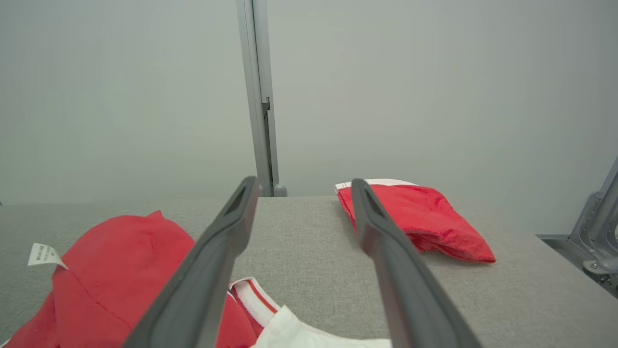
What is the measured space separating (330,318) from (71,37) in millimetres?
843

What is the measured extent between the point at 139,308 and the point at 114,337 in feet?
0.079

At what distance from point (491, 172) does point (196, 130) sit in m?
0.853

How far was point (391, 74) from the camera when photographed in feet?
1.897

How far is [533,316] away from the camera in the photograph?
0.660ft

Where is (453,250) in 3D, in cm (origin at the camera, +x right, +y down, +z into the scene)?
(16.0, 8.6, 25.2)

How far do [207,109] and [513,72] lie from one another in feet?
2.582

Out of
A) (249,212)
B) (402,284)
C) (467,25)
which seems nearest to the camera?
(402,284)

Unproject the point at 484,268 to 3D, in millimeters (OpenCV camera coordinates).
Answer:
(198, 108, 254)

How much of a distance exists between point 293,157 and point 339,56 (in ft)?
0.939

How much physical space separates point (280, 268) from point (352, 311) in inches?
3.42

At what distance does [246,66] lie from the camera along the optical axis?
58.0 cm

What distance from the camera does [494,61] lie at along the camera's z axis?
1.832 feet

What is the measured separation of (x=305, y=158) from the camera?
0.673 meters

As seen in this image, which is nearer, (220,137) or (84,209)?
(84,209)

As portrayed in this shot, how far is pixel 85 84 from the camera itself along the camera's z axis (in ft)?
1.975

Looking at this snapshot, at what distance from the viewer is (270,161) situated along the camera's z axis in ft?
2.271

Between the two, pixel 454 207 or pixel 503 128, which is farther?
pixel 503 128

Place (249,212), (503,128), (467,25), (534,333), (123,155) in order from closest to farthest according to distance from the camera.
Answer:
(249,212) < (534,333) < (467,25) < (503,128) < (123,155)

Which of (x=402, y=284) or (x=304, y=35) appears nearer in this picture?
(x=402, y=284)

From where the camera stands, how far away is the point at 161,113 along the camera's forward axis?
0.629 meters

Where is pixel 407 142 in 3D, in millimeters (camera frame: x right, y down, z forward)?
(277, -78, 647)

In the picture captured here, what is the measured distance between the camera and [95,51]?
1.870 ft
